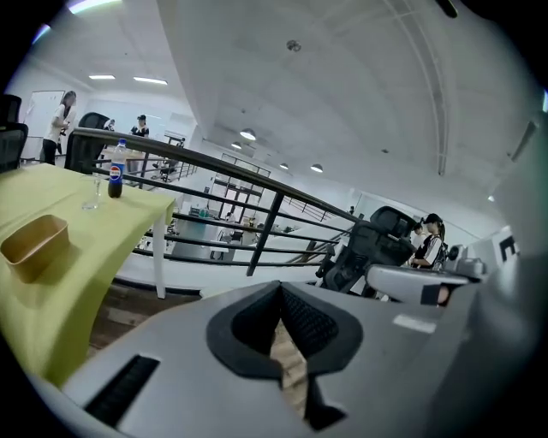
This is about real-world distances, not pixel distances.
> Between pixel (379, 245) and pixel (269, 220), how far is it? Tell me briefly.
Somewhere around 852 mm.
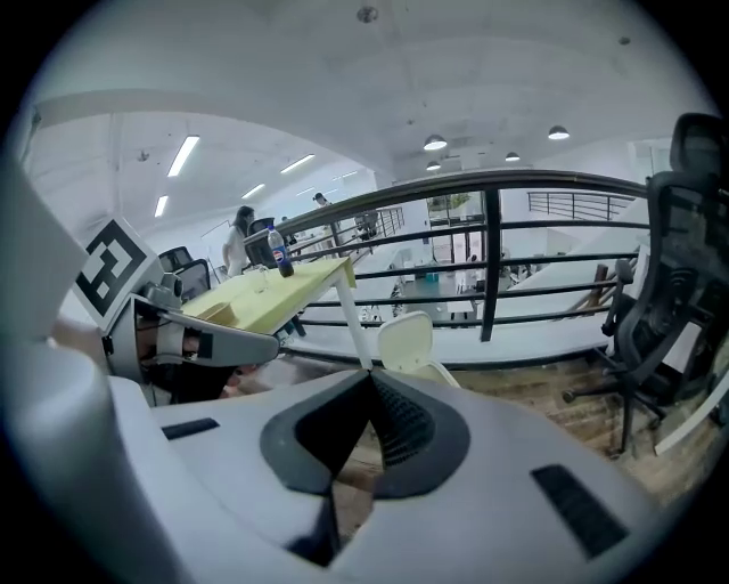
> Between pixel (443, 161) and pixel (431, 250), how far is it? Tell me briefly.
Somewhere around 3366 mm.
